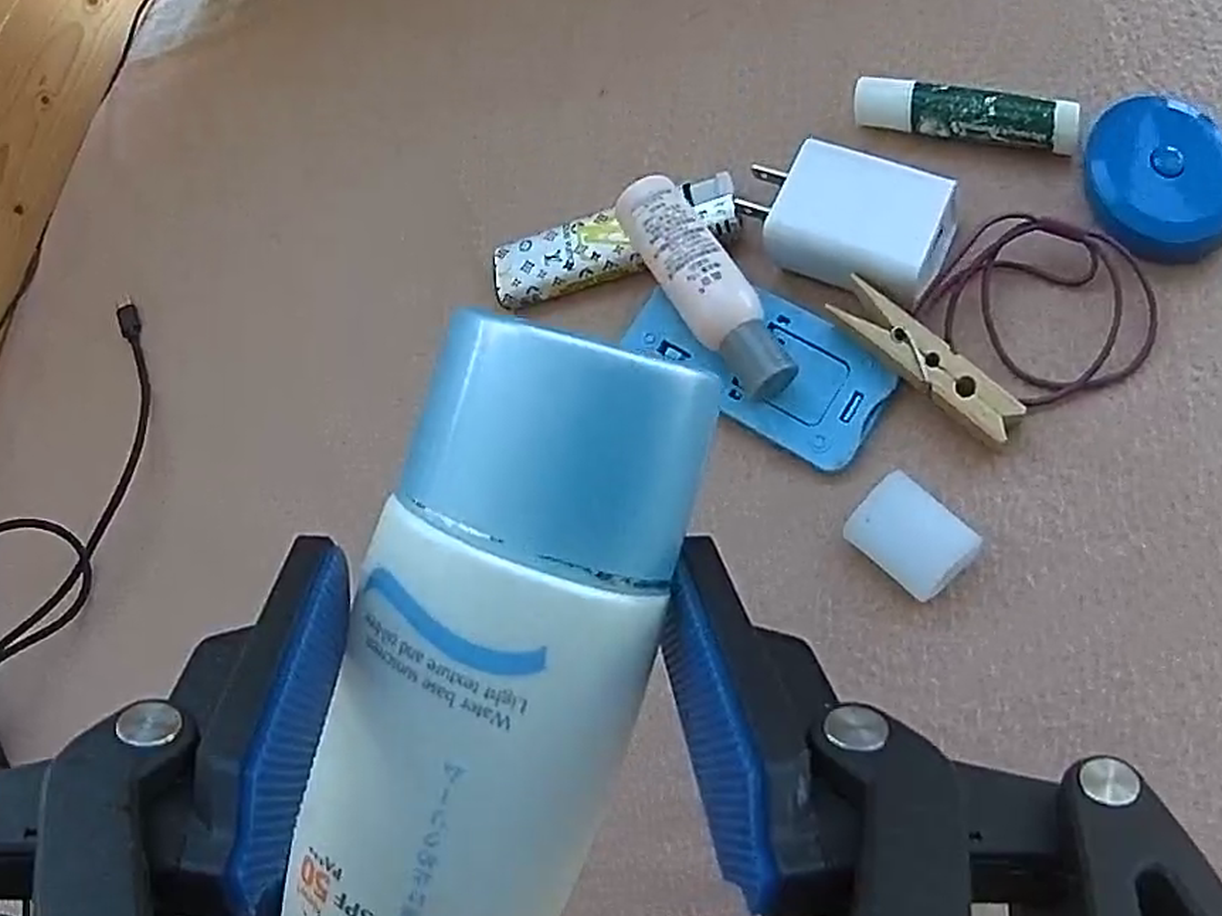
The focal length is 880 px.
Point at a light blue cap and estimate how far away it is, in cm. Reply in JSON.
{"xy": [562, 448], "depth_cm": 10.3}
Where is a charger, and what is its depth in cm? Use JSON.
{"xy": [845, 211], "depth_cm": 22.1}
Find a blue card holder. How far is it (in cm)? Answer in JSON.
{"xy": [821, 416], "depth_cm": 22.0}
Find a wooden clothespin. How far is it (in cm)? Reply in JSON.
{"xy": [892, 332], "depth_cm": 20.8}
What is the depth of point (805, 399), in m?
0.22
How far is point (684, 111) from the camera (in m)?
0.29
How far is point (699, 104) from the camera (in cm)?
28.9
